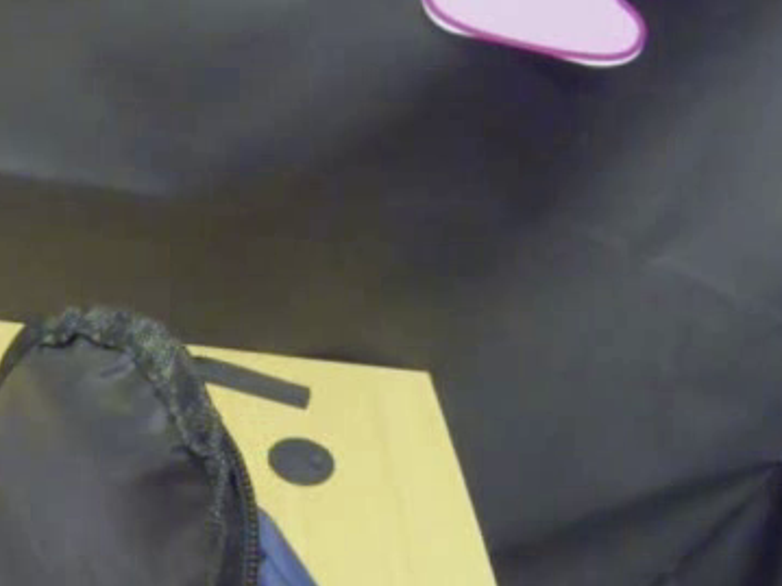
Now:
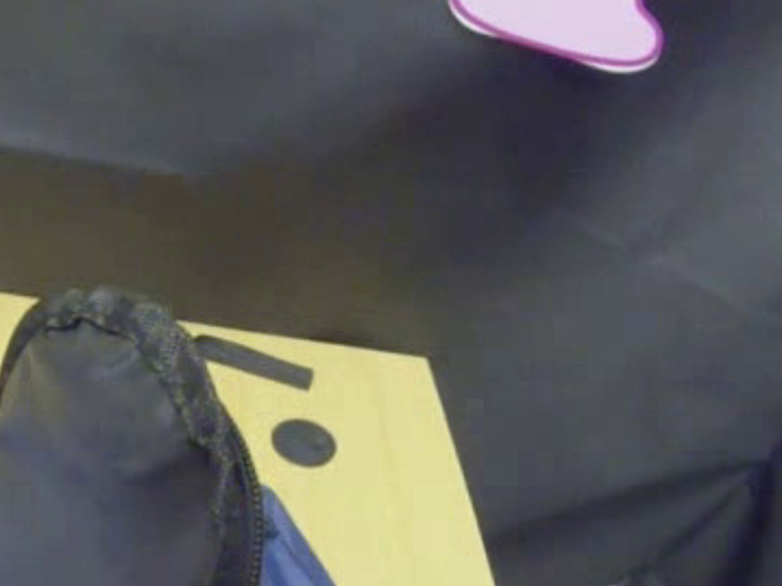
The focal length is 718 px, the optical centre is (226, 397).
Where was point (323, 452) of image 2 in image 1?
[321, 470]
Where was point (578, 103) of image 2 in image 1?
[565, 102]
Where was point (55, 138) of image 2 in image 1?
[39, 161]
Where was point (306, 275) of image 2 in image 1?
[299, 291]
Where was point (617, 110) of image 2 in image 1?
[607, 107]
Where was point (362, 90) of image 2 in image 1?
[343, 99]
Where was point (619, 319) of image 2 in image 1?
[622, 322]
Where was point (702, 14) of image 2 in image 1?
[685, 3]
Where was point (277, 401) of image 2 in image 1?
[274, 421]
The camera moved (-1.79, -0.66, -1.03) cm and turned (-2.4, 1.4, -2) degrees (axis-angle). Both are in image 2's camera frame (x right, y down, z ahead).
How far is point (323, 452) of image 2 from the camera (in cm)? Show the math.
Same point in image 1: (321, 470)
Lens distortion: too large to triangulate
Depth ≈ 60.2 cm
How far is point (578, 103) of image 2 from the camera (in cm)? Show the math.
Same point in image 1: (565, 102)
Lens distortion: too large to triangulate
Depth ≈ 46.5 cm
